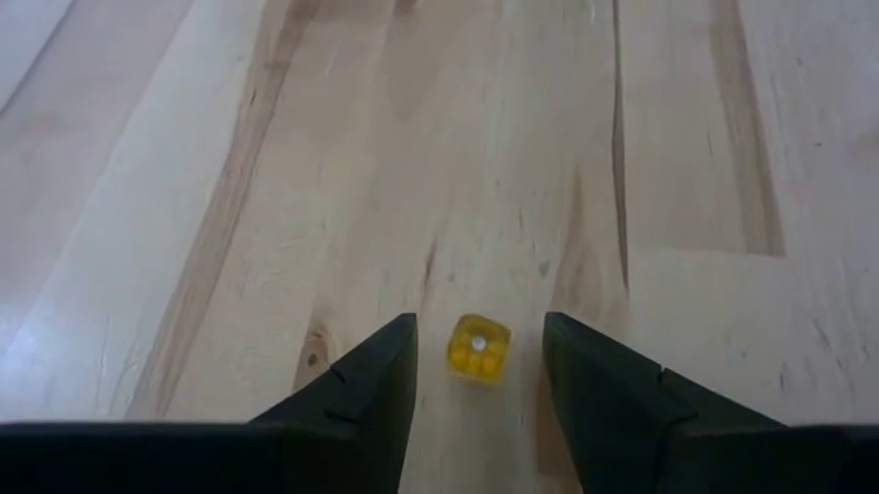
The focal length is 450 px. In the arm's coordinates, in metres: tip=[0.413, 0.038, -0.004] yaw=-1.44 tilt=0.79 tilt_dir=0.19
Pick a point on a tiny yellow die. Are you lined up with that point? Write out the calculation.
Tiny yellow die: at (477, 347)
Where the gripper would land if lowered straight down: (484, 329)
Gap right in the image ≈ -0.002 m
Gap up in the image ≈ -0.005 m
Image right, in the arm's axes = (cos(yaw), sin(yaw)) = (cos(-1.44), sin(-1.44)) = (0.130, -0.991)
Image up, in the arm's axes = (-sin(yaw), cos(yaw)) = (0.991, 0.130)
Move = gap right × image right + gap up × image up = -0.002 × (0.130, -0.991) + (-0.005) × (0.991, 0.130) = (-0.005, 0.001) m
New position = tip + move = (0.413, 0.038) + (-0.005, 0.001) = (0.408, 0.039) m
Length of the move = √((-0.005)² + 0.001²) = 0.005 m
Lined up (within 0.02 m)? 0.005 < 0.02, so yes
